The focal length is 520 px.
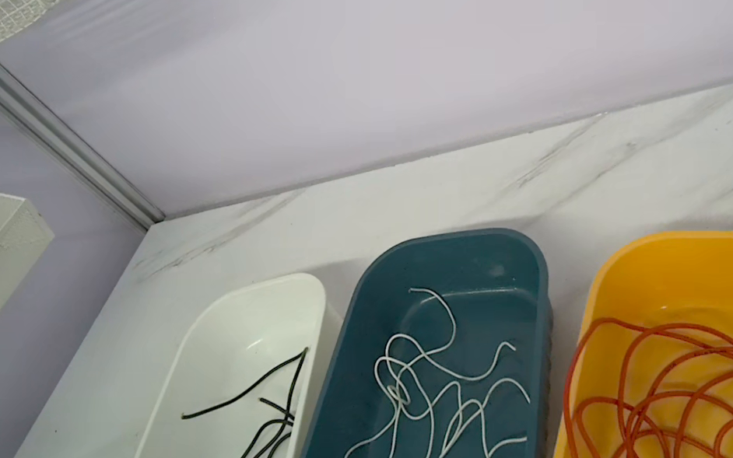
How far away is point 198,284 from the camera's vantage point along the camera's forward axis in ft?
2.30

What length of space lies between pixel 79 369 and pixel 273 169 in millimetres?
339

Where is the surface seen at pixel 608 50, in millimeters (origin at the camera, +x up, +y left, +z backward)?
(166, -239, -488)

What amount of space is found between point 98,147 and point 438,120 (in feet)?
1.70

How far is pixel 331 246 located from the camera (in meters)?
0.60

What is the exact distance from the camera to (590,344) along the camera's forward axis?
0.31m

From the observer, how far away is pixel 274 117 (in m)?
0.68

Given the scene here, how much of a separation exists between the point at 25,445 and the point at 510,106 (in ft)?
2.22

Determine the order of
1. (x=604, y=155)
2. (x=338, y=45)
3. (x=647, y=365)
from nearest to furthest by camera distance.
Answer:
(x=647, y=365)
(x=604, y=155)
(x=338, y=45)

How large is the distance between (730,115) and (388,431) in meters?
0.39

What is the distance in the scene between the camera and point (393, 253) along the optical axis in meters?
0.45

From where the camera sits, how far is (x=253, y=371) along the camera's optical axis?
21.31 inches

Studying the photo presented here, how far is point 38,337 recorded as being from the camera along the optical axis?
0.76m

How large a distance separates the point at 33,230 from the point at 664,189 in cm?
65.1

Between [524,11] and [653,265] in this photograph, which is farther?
[524,11]

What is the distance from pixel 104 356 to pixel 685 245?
67.5cm

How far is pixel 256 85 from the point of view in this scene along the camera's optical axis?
2.144ft

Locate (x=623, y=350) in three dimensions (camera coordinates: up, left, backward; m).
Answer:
(-0.077, -0.176, -0.337)

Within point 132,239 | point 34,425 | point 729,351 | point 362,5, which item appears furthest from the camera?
point 132,239

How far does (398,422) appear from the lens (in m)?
0.41

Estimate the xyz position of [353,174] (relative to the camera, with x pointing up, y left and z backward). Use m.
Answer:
(0.069, 0.013, -0.712)

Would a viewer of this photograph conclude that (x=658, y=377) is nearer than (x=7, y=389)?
Yes

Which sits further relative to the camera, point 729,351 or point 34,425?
point 34,425
